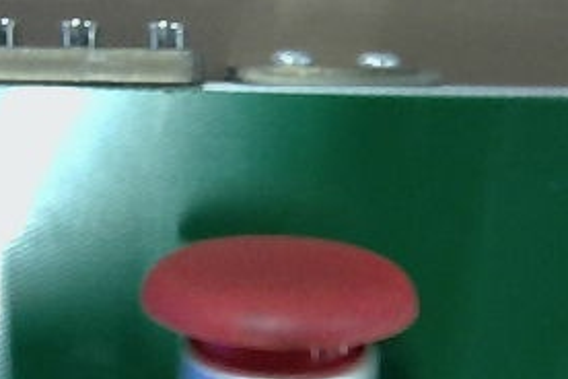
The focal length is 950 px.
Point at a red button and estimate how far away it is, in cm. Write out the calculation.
Location: (262, 303)
Edge pixels: (143, 303), (416, 303)
Apparent size = 416 - 143 = 273 px
True size ≈ 3.9 cm
Distance from the camera = focal length * true size / apparent size = 950 * 3.9 / 273 = 13.6 cm
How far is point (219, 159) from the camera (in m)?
0.16
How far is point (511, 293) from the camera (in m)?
0.16
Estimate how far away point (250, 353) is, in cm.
13.2
